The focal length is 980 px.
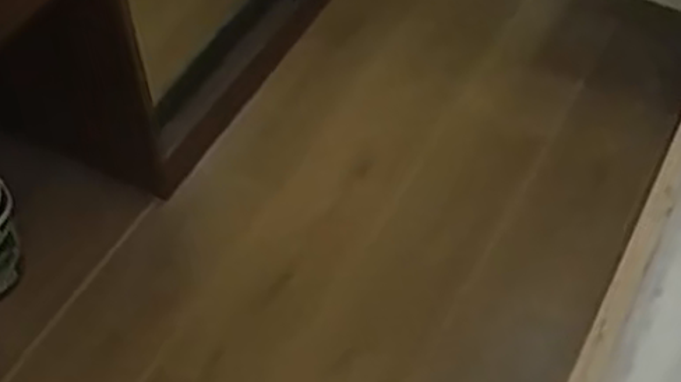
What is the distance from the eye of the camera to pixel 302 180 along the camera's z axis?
194.9cm

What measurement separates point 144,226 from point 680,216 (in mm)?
1016

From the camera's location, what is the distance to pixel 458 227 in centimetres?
194.1

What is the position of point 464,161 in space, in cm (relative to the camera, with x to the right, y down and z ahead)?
(24.6, -6.0, 195.8)

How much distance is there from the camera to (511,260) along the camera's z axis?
6.266 feet

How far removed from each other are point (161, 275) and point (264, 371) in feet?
0.95

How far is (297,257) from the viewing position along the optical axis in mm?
1897

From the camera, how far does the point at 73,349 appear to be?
185.0 centimetres

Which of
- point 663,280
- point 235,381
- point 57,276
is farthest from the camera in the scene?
point 57,276

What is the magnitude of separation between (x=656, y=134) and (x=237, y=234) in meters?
0.87

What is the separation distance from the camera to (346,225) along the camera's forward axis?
1.93 metres

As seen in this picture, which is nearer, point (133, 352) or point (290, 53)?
point (133, 352)

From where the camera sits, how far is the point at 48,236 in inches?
78.45

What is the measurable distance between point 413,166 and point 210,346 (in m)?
0.54

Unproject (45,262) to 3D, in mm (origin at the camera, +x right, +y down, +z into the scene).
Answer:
(-594, 145, 1986)

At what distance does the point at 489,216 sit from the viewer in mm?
1931

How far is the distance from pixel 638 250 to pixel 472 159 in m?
0.63

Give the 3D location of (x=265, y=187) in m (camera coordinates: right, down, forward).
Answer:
(-0.147, -0.007, 1.935)

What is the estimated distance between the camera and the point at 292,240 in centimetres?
191.9

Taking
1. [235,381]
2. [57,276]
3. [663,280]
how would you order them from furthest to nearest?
[57,276]
[235,381]
[663,280]

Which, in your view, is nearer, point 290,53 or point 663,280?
point 663,280

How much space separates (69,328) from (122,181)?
0.30m

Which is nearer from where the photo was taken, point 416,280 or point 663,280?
point 663,280
